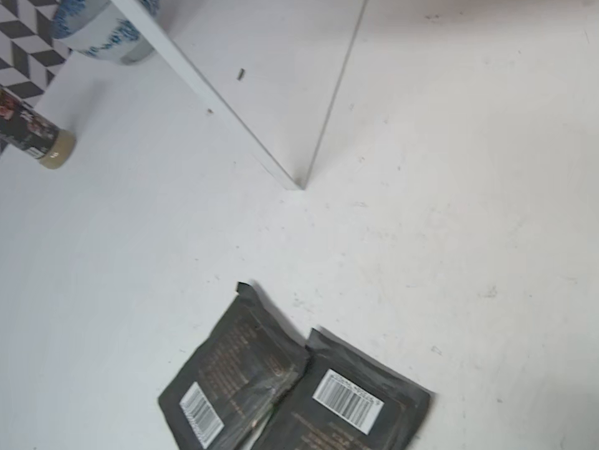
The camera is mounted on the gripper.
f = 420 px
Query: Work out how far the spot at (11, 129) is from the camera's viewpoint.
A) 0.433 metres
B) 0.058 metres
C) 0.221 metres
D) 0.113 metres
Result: A
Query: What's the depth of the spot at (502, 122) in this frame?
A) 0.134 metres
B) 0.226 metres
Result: B
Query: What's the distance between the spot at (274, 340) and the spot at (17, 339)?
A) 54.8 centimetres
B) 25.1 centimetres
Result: B
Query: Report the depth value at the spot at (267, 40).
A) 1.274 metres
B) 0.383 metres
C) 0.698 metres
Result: B
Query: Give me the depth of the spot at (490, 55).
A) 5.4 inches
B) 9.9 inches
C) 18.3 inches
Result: B
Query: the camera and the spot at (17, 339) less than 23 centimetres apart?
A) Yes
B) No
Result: B
